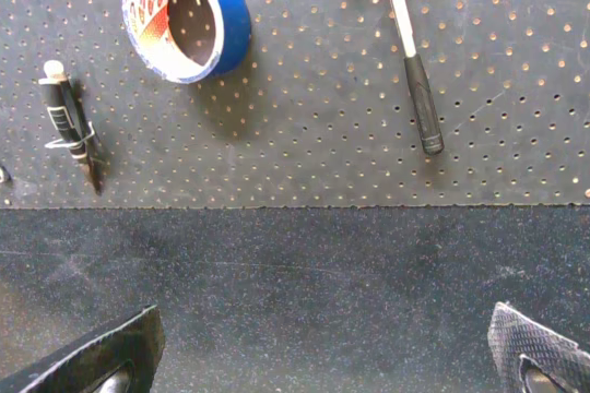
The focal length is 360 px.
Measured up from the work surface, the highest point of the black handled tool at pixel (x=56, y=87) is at 18 cm.
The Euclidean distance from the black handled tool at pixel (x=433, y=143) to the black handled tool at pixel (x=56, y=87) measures 39 cm.
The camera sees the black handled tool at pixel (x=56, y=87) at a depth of 37 cm.
